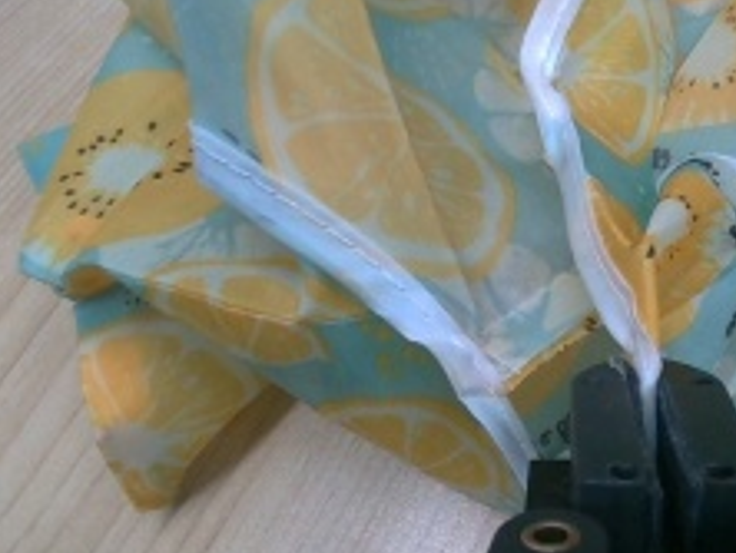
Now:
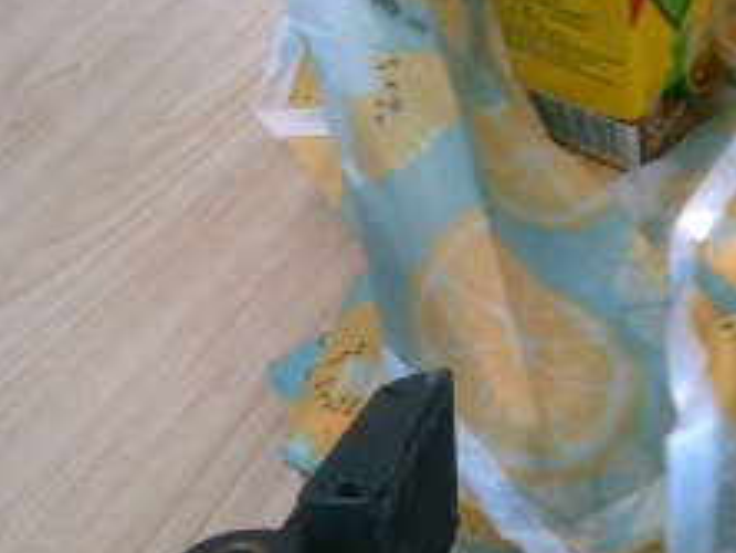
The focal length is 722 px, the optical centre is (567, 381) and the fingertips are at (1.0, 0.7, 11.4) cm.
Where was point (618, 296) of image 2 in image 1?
[479, 100]
